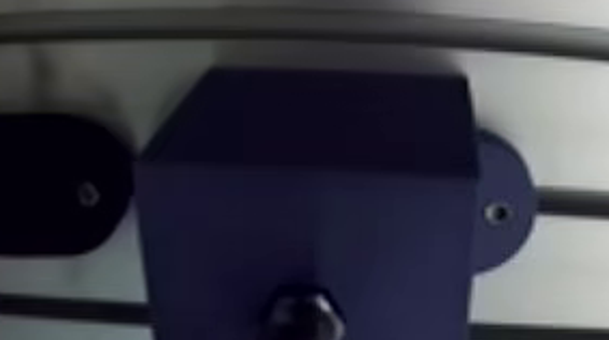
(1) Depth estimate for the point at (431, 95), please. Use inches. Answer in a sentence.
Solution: The depth of the point at (431, 95) is 8.3 in.
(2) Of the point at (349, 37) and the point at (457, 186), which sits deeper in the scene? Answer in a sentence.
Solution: Given the point at (349, 37) and the point at (457, 186), the farther one from the lens is the point at (349, 37).
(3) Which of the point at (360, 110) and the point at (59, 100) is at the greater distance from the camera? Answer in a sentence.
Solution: Of the point at (360, 110) and the point at (59, 100), the one with the larger depth is the point at (59, 100).
